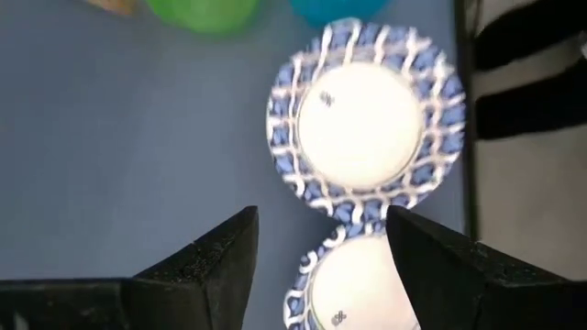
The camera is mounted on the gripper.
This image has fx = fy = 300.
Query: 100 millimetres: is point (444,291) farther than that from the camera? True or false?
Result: False.
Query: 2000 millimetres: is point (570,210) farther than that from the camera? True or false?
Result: False.
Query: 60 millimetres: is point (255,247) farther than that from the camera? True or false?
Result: True.
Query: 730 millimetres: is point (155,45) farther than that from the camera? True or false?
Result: False.
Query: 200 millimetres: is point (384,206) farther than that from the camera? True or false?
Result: True.
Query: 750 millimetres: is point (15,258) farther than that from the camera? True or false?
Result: False.
